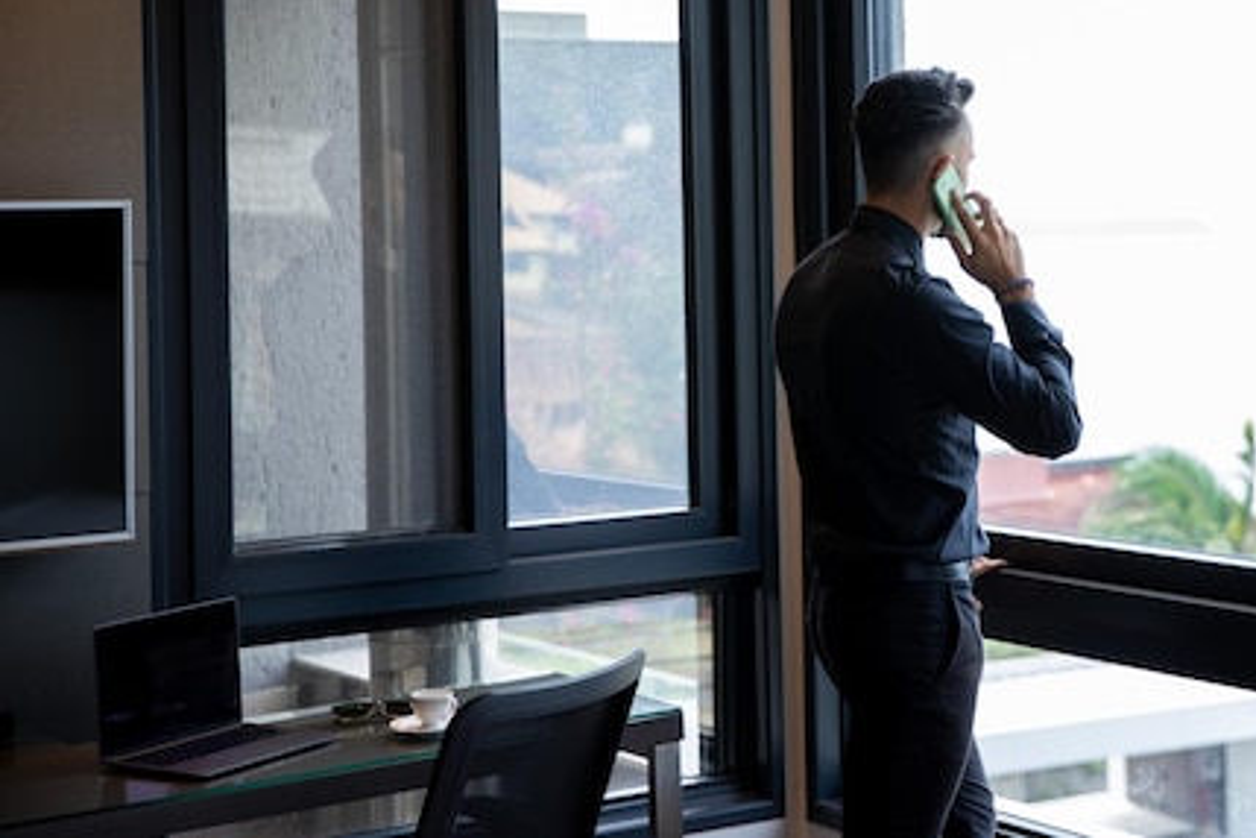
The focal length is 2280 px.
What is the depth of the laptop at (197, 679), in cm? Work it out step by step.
Endpoints: (99, 739), (328, 739)
Physical span ≈ 34.6 cm
Span in the image = 328 − 99 = 229 px
Distance from the camera = focal length × physical span / span in the image = 2280 × 34.6 / 229 = 344.5 cm
